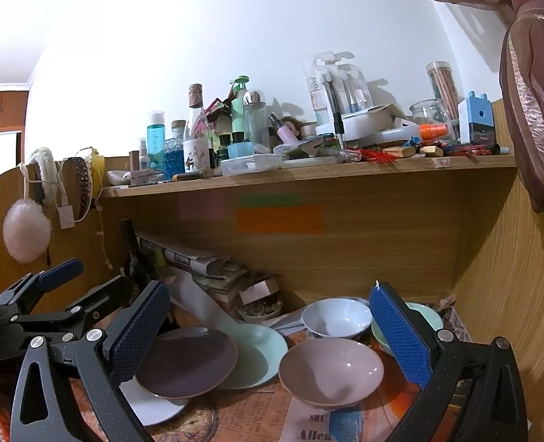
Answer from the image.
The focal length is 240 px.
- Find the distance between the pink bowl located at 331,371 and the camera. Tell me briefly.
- Approximately 340 millimeters.
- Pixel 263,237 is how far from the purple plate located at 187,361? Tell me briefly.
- Somewhere around 320 millimeters.
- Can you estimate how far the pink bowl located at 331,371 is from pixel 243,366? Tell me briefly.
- Just about 158 millimeters.
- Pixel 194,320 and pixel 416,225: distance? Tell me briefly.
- It's about 495 millimeters.
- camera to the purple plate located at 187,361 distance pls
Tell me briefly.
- Looks like 378 millimeters.
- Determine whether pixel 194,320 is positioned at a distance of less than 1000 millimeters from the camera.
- Yes
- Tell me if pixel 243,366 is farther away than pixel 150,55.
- No
